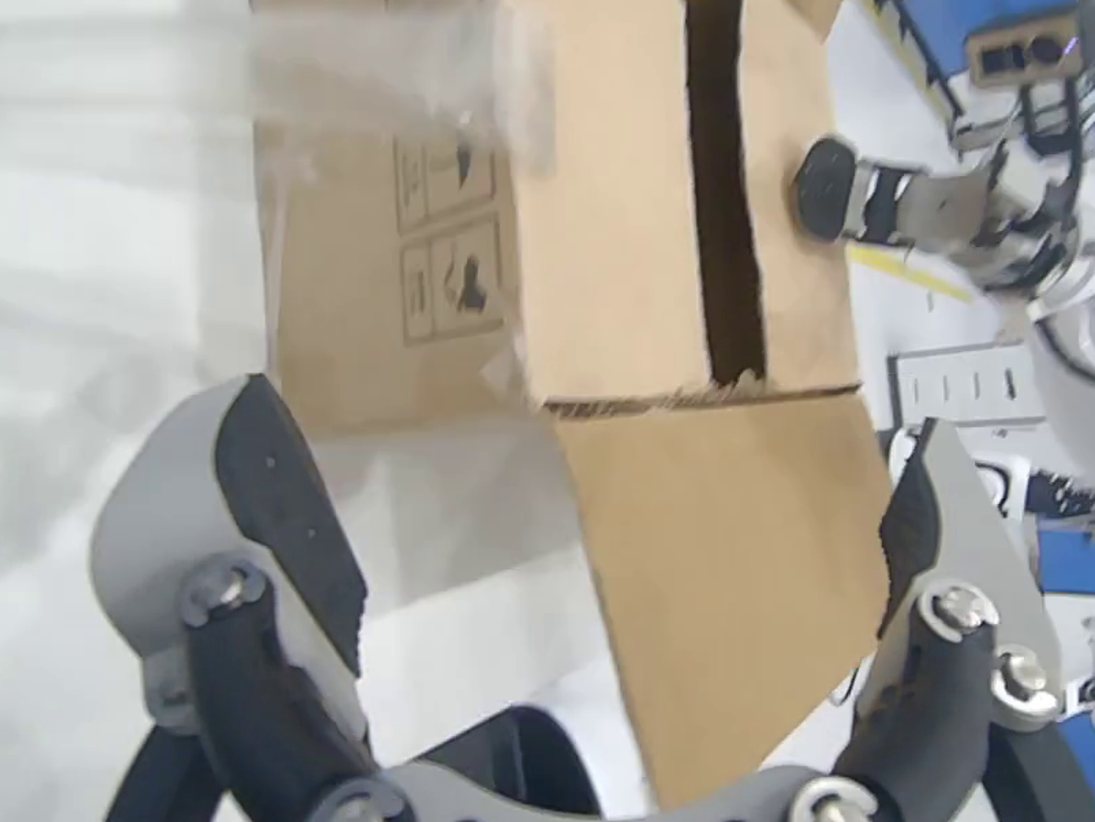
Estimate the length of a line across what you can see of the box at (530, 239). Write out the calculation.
Actual size ≈ 27.7 cm
Endpoints: (266, 239), (804, 239)
Size in pixels = 804 - 266 = 538 px
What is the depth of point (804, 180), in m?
0.371
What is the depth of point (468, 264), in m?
0.197
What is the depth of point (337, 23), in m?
0.239
